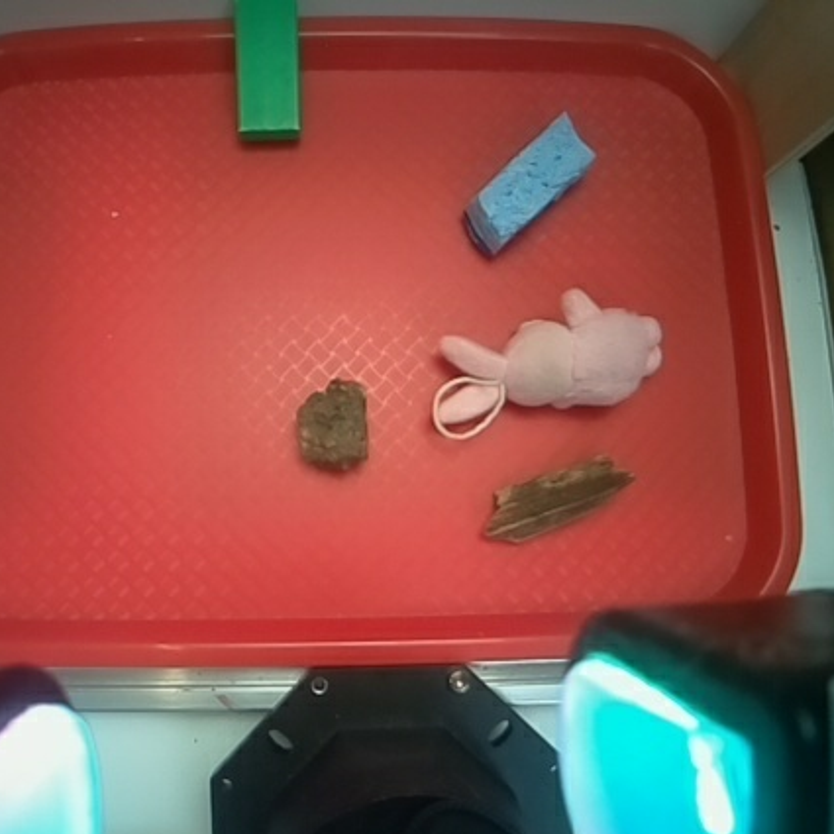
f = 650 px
The longest side of the sponge is approximately 0.07 m.
Along the camera's viewing axis, the block is 0.29 m out.
The toy appears at a camera distance of 0.26 m.
